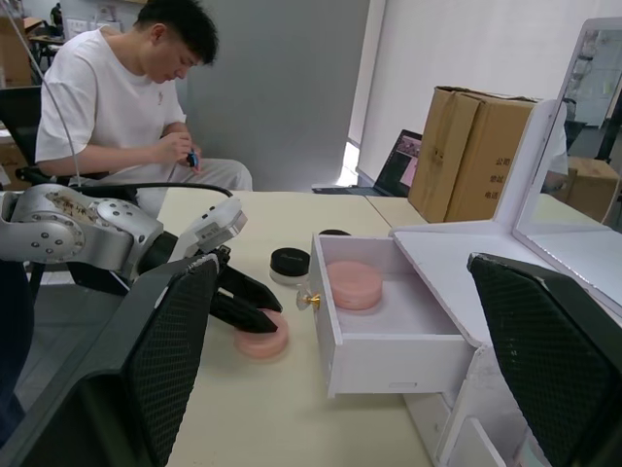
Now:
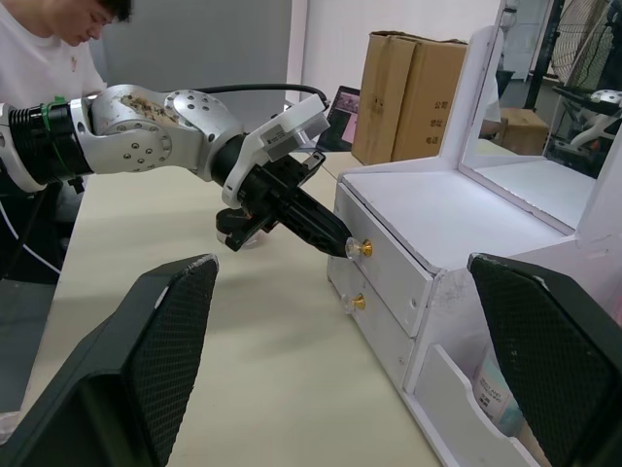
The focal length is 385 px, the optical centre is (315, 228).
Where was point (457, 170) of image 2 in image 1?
[511, 235]
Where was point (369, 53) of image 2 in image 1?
[433, 107]
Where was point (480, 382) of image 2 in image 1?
[517, 465]
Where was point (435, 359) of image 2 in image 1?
[471, 433]
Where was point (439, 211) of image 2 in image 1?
hidden
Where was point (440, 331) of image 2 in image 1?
[478, 404]
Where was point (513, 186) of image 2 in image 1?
[569, 260]
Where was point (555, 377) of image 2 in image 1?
on the gripper
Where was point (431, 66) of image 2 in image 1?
[495, 124]
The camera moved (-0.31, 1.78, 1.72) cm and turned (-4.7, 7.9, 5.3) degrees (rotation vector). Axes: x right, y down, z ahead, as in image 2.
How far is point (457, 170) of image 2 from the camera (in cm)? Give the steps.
In image 1: (511, 235)
Lens distortion: small
Corrected for the turn = (511, 235) rotated by (4.7, -7.9, -5.3) degrees = (447, 189)
Disparity in y = 189 - 170 = 19 px
Pixels from centre = 189 - 228 = -39 px
Depth = (focal length * move down - pixels from centre * move ahead) / disparity = (385 * 1.78 - (-39) * 1.72) / 19 = (685.3 - (-67.08)) / 19 = 752.38 / 19 = 39.6 cm
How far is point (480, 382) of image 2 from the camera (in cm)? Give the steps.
In image 1: (517, 465)
Lens distortion: small
Corrected for the turn = (517, 465) rotated by (4.7, -7.9, -5.3) degrees = (464, 396)
Disparity in x = 464 - 480 = -16 px
Pixels from centre = 464 - 315 = 149 px
Depth = (focal length * move right - pixels from centre * move ahead) / disparity = (385 * (-0.31) - 149 * 1.72) / (-16) = (-119.35 - 256.28) / (-16) = -375.63 / (-16) = 23.5 cm
